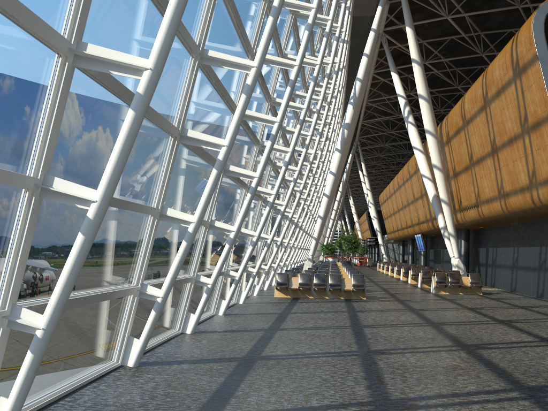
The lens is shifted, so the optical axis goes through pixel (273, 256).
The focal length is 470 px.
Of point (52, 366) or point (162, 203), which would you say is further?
point (162, 203)

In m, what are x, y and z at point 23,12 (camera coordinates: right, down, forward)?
(-1.70, -1.66, 3.20)

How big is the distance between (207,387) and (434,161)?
791 inches

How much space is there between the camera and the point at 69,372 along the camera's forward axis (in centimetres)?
541

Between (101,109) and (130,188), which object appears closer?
(101,109)

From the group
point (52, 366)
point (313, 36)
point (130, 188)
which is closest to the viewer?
point (52, 366)

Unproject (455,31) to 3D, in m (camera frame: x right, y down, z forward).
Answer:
(12.98, -16.07, 33.71)

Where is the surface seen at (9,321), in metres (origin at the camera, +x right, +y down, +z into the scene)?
(-2.20, 0.54, 3.93)

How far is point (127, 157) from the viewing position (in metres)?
3.80

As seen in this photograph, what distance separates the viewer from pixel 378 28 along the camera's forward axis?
21.8 meters

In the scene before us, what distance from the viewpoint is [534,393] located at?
561 cm

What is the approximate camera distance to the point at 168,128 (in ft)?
20.0

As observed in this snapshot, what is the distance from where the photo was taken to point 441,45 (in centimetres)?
3587

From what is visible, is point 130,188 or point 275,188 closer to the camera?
point 130,188

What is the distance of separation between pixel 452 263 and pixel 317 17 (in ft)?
54.3

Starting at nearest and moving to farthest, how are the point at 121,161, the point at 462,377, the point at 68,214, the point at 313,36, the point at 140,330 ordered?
the point at 121,161, the point at 68,214, the point at 462,377, the point at 140,330, the point at 313,36

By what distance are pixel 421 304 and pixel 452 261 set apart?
10409 millimetres

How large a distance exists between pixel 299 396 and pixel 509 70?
13240 mm

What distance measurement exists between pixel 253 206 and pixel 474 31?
1153 inches

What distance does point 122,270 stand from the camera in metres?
6.06

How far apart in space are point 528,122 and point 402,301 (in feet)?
21.8

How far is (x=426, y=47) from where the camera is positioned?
36.0m

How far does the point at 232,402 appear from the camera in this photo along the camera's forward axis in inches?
202
